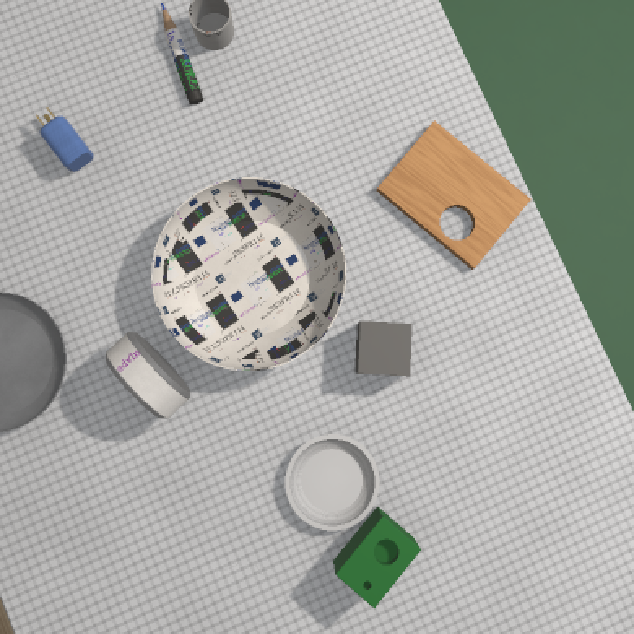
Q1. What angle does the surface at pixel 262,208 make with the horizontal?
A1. 41 deg

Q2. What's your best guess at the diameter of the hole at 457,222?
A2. 4 cm

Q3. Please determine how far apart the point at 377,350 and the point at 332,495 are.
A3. 15 cm

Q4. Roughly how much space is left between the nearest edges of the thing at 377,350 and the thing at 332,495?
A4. 6 cm

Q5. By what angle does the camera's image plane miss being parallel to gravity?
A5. 87 deg

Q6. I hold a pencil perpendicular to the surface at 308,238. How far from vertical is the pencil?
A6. 40 deg

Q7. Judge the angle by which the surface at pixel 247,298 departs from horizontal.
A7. 0 deg

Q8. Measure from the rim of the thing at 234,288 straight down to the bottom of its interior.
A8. 5 cm

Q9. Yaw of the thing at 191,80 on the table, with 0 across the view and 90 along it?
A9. 70 deg

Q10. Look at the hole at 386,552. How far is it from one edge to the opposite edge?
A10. 2 cm

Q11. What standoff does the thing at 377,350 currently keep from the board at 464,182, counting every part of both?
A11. 9 cm

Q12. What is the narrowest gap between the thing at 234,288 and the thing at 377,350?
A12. 2 cm

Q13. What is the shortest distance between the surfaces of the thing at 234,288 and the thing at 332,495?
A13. 8 cm

